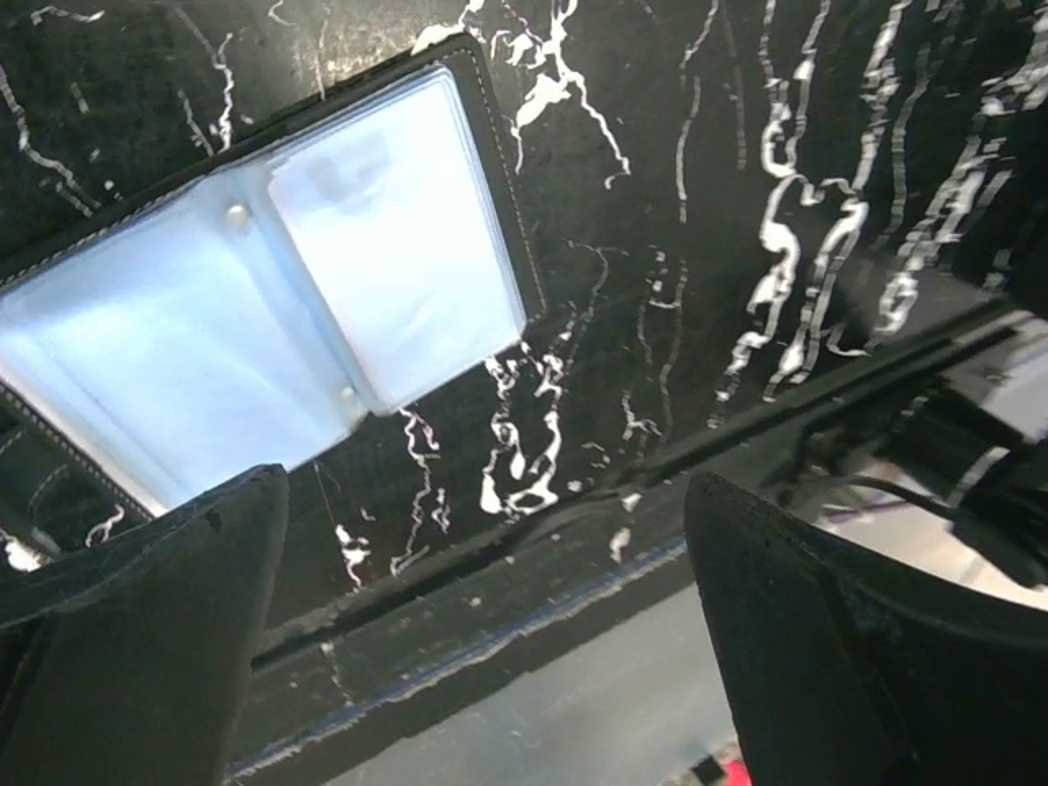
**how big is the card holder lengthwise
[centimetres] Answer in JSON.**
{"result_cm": 15.6}

